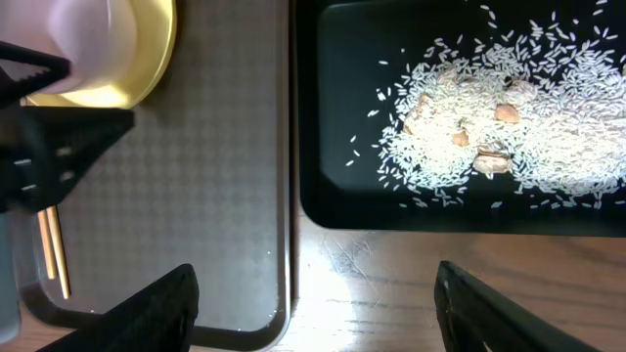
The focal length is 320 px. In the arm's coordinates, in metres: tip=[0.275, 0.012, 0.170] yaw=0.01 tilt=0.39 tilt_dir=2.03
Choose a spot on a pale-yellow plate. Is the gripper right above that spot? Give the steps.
Pale-yellow plate: pixel (120, 94)
Where the gripper would land: (348, 199)
Error right in the picture ≈ -0.210 m
Error up in the picture ≈ 0.092 m
Picture right, in the arm's axes = (cos(yaw), sin(yaw)) = (cos(0.01), sin(0.01)) = (1.000, 0.010)
Picture up, in the arm's axes = (-sin(yaw), cos(yaw)) = (-0.010, 1.000)
Move = error right × picture right + error up × picture up = -0.210 × (1.000, 0.010) + 0.092 × (-0.010, 1.000) = (-0.211, 0.090) m
New position = tip + move = (0.275, 0.012) + (-0.211, 0.090) = (0.064, 0.102) m
Length of the move = √((-0.211)² + 0.090²) = 0.229 m
Lined up (within 0.02 m)? 0.229 ≥ 0.02, so no
